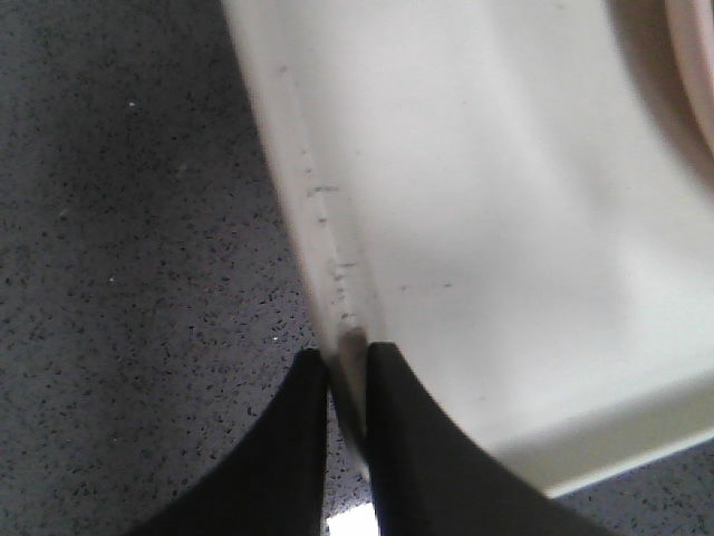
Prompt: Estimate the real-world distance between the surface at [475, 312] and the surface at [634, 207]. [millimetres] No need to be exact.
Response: 56

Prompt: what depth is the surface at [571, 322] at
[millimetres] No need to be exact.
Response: 166

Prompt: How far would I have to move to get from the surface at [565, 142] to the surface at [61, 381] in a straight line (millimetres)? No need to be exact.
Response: 227

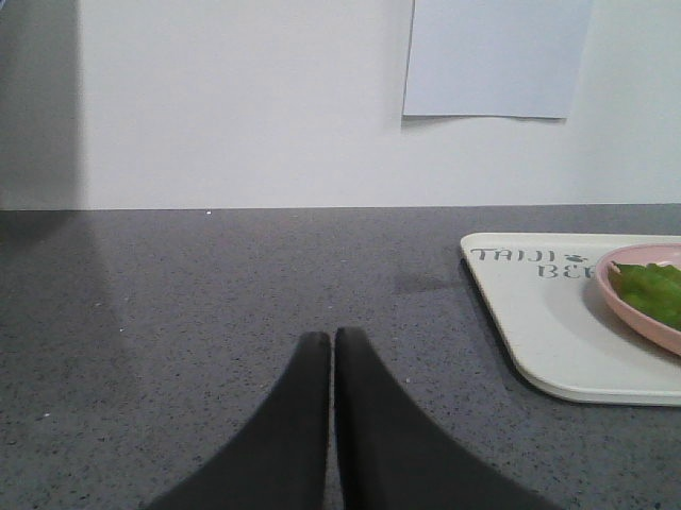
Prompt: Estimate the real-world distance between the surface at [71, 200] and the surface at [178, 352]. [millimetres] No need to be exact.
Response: 410

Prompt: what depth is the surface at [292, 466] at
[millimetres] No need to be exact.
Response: 67

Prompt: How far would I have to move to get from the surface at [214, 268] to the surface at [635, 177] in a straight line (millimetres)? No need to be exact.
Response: 564

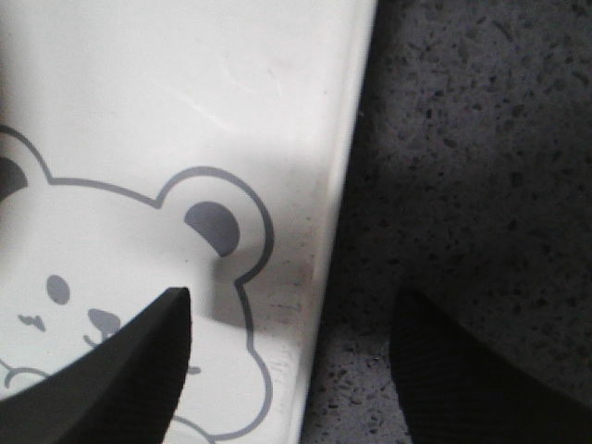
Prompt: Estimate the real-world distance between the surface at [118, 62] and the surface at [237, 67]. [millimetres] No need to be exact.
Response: 33

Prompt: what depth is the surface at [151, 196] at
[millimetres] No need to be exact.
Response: 132

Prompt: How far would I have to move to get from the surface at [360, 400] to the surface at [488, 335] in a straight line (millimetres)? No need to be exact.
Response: 44

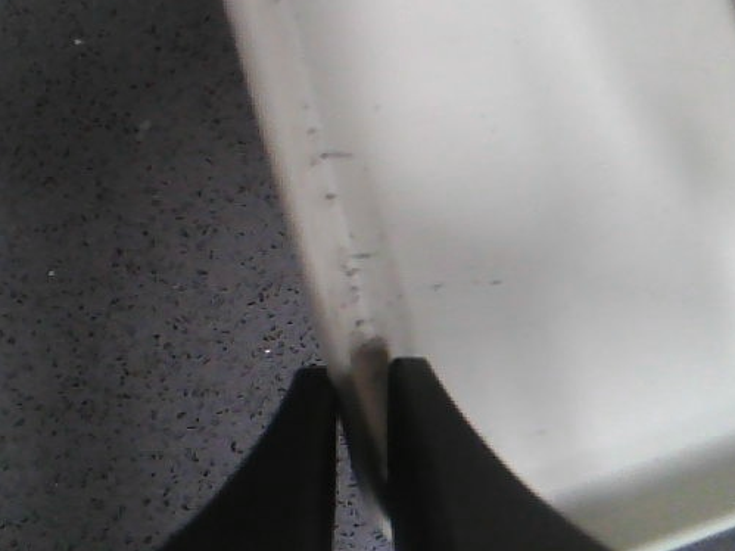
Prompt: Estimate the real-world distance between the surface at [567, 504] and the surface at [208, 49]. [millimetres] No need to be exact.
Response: 192

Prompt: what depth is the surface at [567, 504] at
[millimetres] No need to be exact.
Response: 165

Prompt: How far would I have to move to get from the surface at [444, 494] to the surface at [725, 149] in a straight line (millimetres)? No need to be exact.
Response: 126

